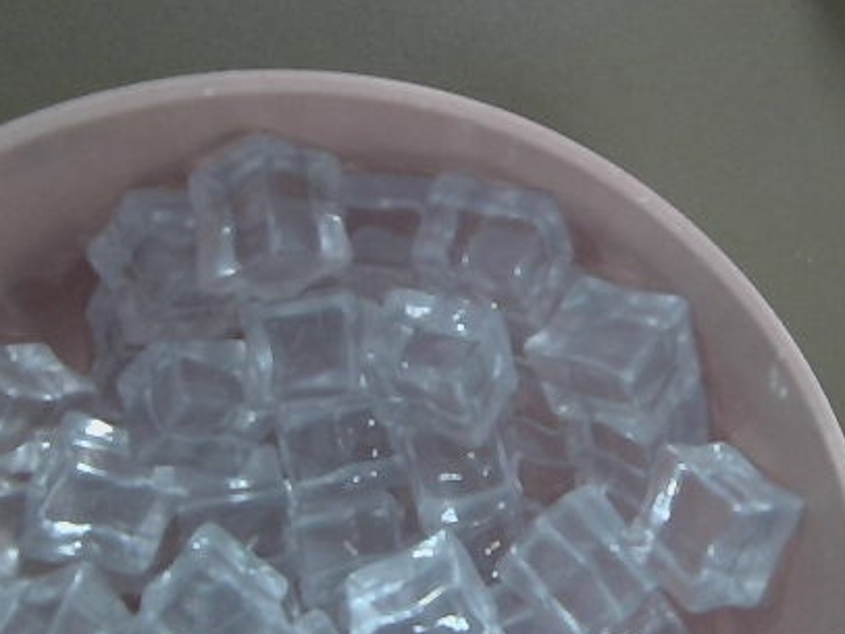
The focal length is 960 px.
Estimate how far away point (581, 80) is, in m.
0.26
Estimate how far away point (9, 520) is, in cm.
18.6
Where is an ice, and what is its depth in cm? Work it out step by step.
Position in the image: (714, 531)
Edge pixels: (677, 597), (743, 456)
Span in the image = sqrt((743 - 677)^2 + (597 - 456)^2) = 156 px
Physical span: about 3.2 cm
Distance from the camera = focal length * physical span / span in the image = 960 * 3.2 / 156 = 19.7 cm
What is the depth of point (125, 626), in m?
0.19
